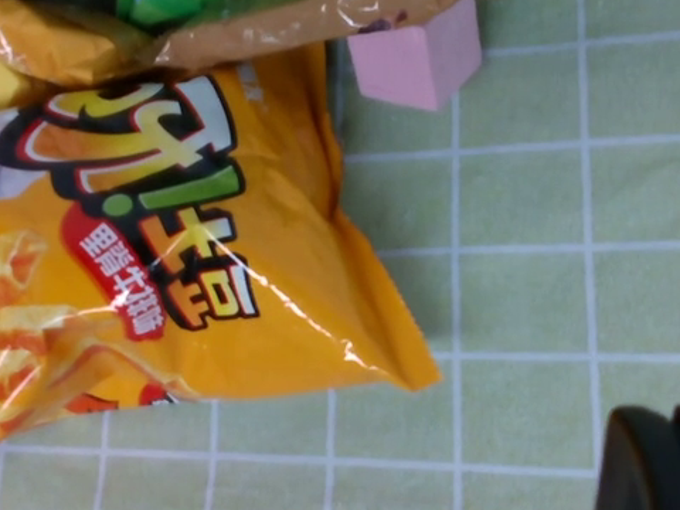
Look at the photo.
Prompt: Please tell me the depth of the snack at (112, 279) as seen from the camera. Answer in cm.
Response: 27.3 cm

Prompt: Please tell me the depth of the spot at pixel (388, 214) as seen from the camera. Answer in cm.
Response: 34.1 cm

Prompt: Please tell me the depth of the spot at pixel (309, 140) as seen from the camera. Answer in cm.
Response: 32.1 cm

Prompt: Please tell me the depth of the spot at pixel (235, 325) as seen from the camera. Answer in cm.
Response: 28.6 cm

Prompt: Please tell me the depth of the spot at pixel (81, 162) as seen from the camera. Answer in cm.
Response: 28.8 cm

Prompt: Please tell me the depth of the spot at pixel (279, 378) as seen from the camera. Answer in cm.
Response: 29.7 cm

